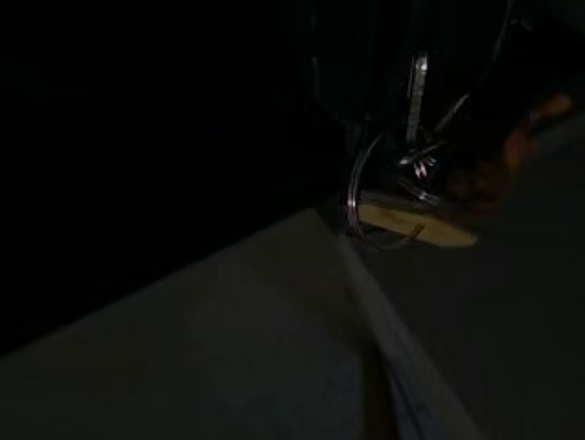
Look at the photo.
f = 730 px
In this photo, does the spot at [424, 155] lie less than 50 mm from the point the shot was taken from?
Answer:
No
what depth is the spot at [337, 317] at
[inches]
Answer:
35.9 in
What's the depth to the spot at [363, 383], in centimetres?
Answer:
93.2 cm
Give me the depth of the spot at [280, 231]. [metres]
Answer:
0.862 m
